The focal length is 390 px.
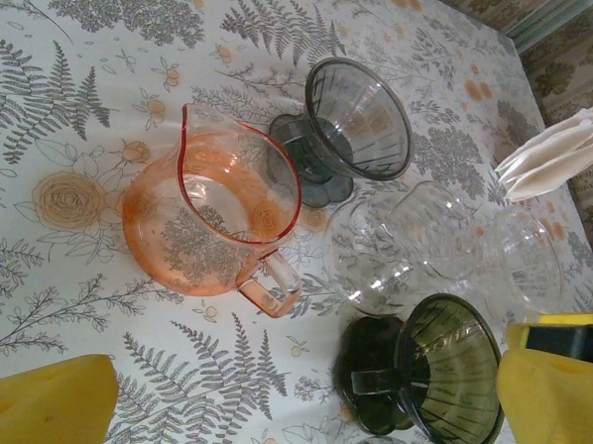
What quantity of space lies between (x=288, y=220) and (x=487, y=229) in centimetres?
35.9

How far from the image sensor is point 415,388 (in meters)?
0.32

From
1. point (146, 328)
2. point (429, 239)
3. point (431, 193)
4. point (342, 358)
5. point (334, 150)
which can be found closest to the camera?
point (146, 328)

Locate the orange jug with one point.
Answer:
(211, 223)

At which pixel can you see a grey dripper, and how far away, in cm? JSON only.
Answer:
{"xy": [360, 119], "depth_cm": 33.9}

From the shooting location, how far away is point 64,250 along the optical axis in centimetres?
23.5

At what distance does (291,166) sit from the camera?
9.24 inches

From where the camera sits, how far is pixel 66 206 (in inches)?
9.57

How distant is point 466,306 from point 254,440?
0.18m

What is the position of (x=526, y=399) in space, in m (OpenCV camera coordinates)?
(0.050, 0.039, 0.082)

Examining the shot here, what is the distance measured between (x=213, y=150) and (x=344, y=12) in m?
0.32

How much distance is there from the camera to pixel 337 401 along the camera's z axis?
0.30 m

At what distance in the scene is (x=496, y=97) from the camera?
0.63 m

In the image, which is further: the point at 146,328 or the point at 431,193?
the point at 431,193

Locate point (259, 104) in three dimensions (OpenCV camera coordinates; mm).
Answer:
(-34, -107, 355)

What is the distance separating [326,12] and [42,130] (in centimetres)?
34.6

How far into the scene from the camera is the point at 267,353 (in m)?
0.28

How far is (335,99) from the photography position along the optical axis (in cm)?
32.7

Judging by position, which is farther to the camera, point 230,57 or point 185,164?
point 230,57
